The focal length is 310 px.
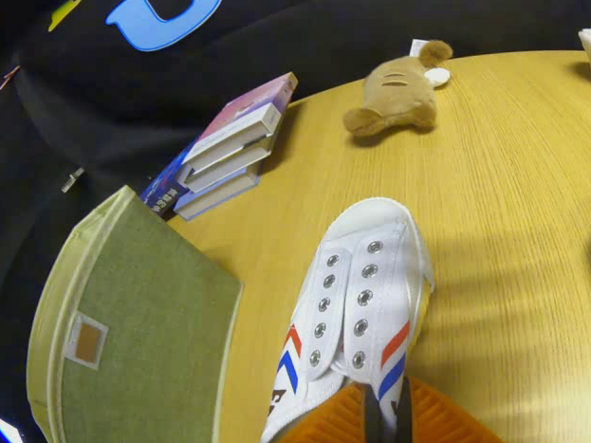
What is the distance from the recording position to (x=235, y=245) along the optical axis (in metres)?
0.401

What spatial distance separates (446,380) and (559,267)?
0.128m

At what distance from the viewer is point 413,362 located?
0.184 metres

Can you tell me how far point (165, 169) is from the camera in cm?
66.8

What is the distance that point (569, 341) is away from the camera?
0.126 meters

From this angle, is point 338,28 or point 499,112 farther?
point 338,28

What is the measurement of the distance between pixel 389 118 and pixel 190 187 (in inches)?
12.95

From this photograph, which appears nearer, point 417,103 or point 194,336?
point 194,336

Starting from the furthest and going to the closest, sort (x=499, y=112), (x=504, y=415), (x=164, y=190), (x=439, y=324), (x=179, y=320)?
(x=164, y=190), (x=499, y=112), (x=179, y=320), (x=439, y=324), (x=504, y=415)

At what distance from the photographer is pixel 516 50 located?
46.2 cm

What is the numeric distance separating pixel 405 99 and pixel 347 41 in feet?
1.153

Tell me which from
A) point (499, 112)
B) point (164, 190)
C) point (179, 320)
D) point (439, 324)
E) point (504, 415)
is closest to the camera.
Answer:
point (504, 415)

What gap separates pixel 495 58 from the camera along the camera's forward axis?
445mm

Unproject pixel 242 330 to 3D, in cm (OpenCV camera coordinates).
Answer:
(-5.9, 12.2, 29.6)

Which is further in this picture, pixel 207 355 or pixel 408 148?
pixel 408 148

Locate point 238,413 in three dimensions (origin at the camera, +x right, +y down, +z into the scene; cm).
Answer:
(-6.8, 19.3, 23.3)

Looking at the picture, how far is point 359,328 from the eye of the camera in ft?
0.465

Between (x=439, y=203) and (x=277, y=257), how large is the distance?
18.1 cm

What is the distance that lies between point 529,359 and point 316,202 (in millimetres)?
289

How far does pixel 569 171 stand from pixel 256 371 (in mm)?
370

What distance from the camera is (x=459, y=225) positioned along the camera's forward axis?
239 mm

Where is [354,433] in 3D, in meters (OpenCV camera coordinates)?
(0.014, 0.086, 0.085)

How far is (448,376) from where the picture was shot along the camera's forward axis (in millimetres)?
163
